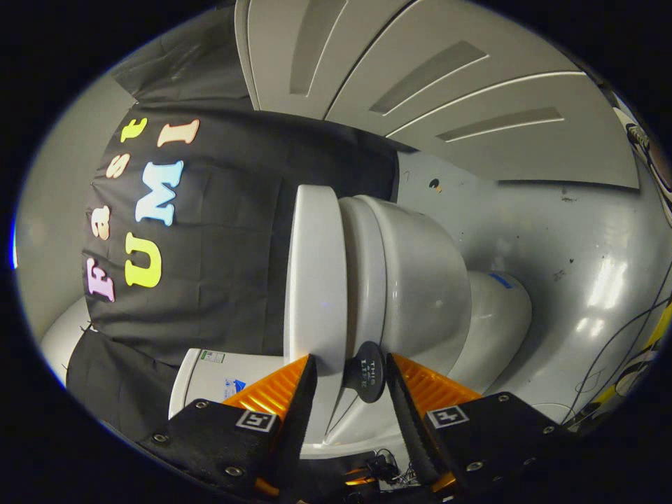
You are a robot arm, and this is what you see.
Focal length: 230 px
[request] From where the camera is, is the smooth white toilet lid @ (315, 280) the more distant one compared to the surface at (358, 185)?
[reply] no
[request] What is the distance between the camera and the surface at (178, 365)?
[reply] 92 centimetres
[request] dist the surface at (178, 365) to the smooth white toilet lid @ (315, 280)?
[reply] 138 centimetres
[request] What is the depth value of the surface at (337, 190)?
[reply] 99 centimetres
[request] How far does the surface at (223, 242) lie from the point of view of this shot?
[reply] 95 centimetres
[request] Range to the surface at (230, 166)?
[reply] 90 centimetres
